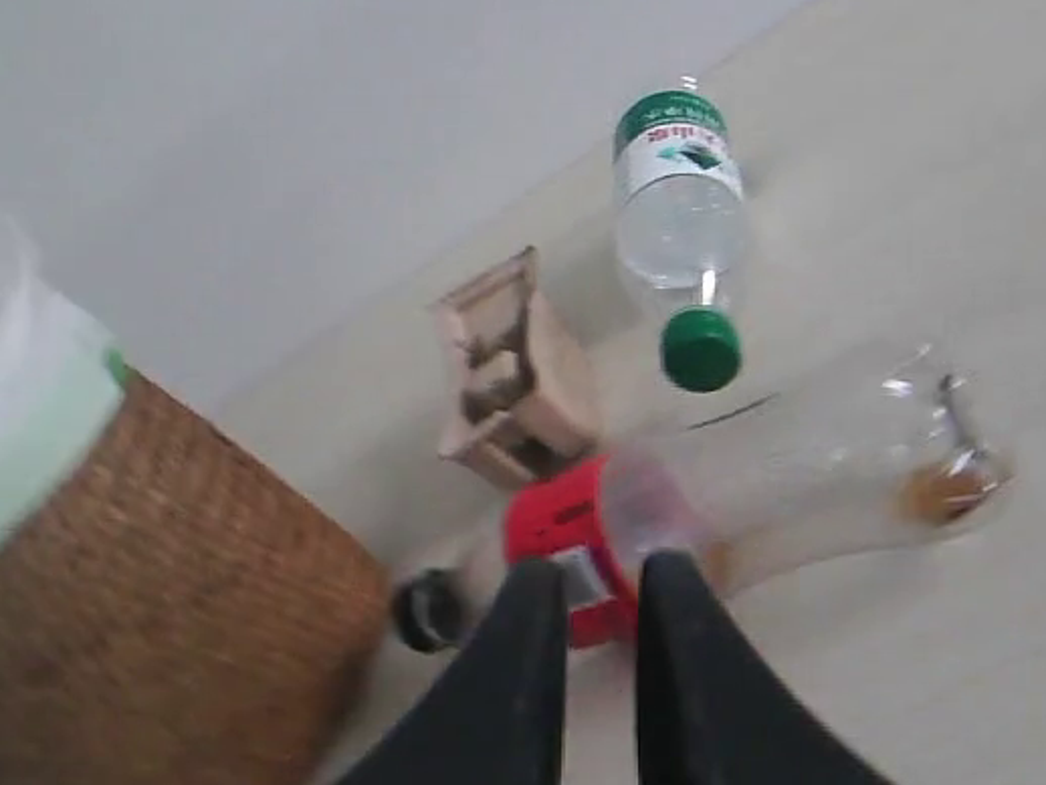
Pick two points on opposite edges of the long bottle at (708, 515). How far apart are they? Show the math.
Real span ≈ 23.5 cm
Edge pixels: (401, 631), (970, 418)
Apparent span = √((970 - 401)² + (631 - 418)²) = 608 px
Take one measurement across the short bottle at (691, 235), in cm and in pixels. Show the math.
Real span ≈ 6.1 cm
Edge pixels: (616, 237), (747, 234)
Apparent span = √((747 - 616)² + (237 - 234)²) = 131 px
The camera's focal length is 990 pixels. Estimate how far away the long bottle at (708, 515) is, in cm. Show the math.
Distance = focal length × real span / apparent span = 990 × 23.5 / 608 = 38.3 cm
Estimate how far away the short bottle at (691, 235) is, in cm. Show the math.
Distance = focal length × real span / apparent span = 990 × 6.1 / 131 = 46.1 cm
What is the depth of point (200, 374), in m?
0.838
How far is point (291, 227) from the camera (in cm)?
74.2
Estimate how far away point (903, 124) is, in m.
0.478
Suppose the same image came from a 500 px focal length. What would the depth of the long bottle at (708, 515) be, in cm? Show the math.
Distance = focal length × real span / apparent span = 500 × 23.5 / 608 = 19.3 cm
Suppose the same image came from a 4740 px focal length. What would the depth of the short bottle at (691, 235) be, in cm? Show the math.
Distance = focal length × real span / apparent span = 4740 × 6.1 / 131 = 220.7 cm
